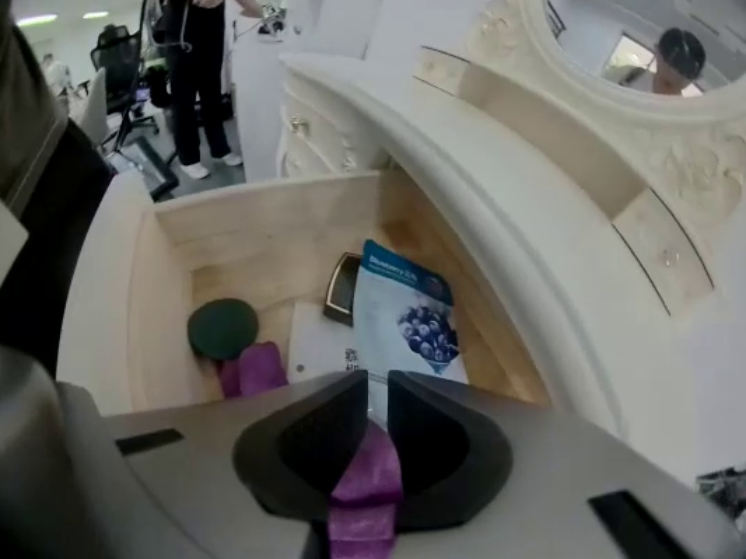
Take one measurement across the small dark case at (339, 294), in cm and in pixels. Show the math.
Physical size ≈ 6.1 cm
Edge pixels: (336, 321), (346, 253)
Size in the image = √((346 − 336)² + (321 − 253)²) = 69 px
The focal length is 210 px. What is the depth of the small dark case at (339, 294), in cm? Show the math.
Distance = focal length × physical size ÷ size in the image = 210 × 6.1 ÷ 69 = 18.6 cm
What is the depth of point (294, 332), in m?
0.168
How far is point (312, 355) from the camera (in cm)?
16.2
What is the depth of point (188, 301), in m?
0.146
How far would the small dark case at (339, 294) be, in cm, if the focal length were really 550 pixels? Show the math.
Distance = focal length × physical size ÷ size in the image = 550 × 6.1 ÷ 69 = 48.6 cm
